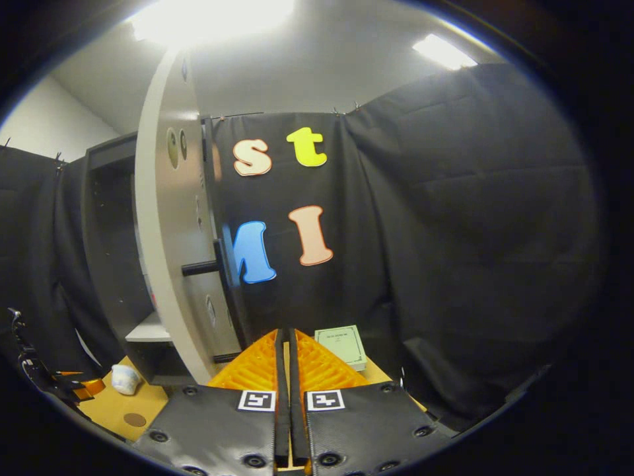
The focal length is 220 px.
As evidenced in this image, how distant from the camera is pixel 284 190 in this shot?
931 mm

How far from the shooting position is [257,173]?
900 millimetres

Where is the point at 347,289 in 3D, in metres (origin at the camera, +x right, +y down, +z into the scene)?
(0.148, 0.271, 0.950)

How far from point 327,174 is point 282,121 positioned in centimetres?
43.6

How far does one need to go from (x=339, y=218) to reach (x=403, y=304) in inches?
21.09

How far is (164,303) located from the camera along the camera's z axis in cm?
8.0

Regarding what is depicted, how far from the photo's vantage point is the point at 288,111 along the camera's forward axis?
108.6 centimetres

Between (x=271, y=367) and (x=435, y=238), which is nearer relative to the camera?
(x=271, y=367)

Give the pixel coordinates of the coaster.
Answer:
(135, 419)

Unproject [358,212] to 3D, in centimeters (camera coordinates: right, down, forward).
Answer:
(20.0, -13.5, 97.5)

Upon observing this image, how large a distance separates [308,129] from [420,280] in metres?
1.02

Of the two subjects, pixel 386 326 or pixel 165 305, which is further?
pixel 386 326

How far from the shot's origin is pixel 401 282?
855 millimetres

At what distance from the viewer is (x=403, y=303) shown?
83.5 cm

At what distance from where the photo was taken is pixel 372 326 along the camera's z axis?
0.90 m

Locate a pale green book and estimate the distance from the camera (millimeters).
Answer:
(341, 344), 613 millimeters

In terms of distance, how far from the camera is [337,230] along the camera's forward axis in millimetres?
983

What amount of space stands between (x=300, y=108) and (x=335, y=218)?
0.87 metres

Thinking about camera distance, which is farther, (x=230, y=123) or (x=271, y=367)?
(x=230, y=123)
